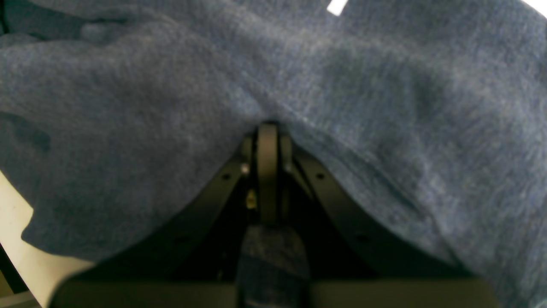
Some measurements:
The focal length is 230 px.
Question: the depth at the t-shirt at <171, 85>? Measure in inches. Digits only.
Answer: 4.8

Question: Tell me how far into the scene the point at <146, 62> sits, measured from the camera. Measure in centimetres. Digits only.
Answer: 12.1

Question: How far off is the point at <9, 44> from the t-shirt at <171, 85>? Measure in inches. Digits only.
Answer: 4.6

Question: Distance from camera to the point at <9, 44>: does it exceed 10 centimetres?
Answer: Yes.

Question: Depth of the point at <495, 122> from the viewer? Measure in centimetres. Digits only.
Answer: 9.6

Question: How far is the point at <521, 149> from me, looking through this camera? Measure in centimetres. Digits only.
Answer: 9.5

